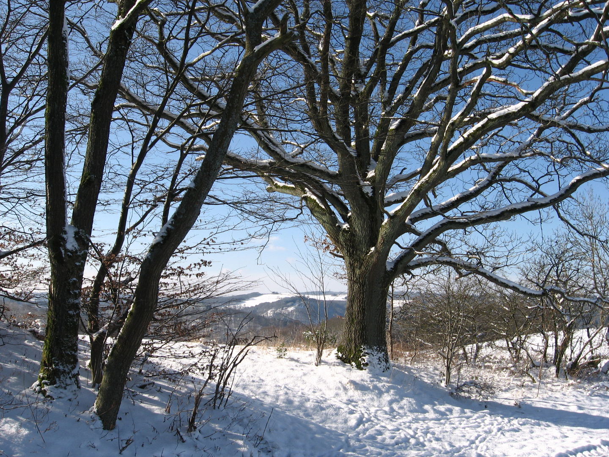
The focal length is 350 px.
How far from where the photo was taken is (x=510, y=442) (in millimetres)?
4863

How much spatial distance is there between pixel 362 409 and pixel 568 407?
13.9 feet

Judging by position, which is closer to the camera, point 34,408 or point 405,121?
point 34,408

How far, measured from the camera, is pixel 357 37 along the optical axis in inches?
252

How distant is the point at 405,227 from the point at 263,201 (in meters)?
3.35

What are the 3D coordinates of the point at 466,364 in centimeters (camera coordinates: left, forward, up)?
(-434, 946, -365)

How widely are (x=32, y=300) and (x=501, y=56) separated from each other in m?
8.38

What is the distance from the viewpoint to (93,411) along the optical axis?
324 centimetres

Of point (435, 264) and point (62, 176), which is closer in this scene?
point (62, 176)

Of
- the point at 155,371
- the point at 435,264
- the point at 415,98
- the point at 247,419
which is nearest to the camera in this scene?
the point at 247,419

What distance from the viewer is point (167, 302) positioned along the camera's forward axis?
4316 mm

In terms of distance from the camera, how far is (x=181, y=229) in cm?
324

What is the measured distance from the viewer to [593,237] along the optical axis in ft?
21.5

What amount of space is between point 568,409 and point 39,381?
8.24 m

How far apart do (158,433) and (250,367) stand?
308 cm

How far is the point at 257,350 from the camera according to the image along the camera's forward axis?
8266mm

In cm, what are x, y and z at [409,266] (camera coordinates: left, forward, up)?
(-229, 769, -83)

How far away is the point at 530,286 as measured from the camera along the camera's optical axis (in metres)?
10.4

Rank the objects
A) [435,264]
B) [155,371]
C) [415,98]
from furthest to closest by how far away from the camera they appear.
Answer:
[435,264] → [415,98] → [155,371]

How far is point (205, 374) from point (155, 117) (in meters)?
3.85

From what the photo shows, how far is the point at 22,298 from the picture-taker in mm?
4594

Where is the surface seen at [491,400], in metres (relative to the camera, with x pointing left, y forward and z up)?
(-3.60, 6.81, -3.31)

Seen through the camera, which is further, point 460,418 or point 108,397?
point 460,418
